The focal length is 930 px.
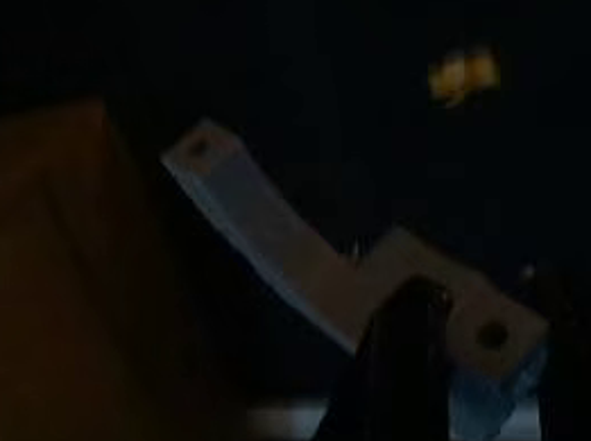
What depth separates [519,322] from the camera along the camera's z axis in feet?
0.302

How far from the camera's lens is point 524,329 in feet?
0.300

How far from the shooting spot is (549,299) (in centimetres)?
9.5

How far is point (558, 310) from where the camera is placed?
92mm
